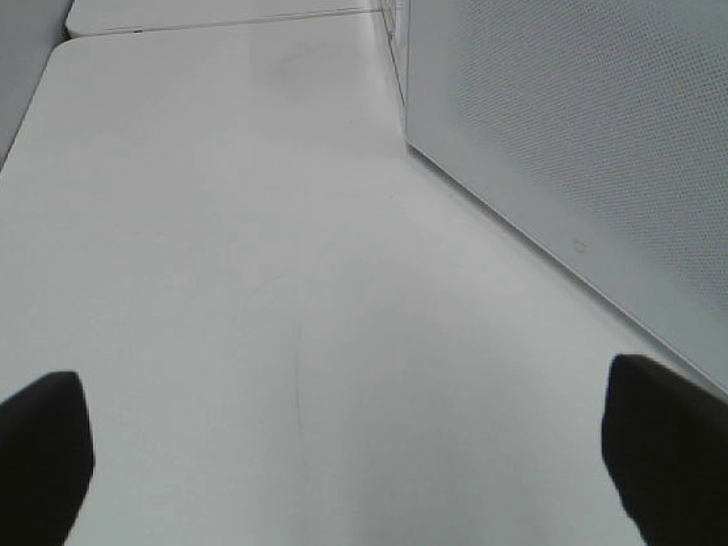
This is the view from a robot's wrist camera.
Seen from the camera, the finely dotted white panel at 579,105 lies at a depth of 366 mm.
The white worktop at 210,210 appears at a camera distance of 512 mm.
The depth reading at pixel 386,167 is 536 mm.
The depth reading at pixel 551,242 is 452 mm.
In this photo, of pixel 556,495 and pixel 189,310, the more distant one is pixel 189,310.
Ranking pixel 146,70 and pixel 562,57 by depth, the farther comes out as pixel 146,70.
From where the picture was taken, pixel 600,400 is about 392 mm away.
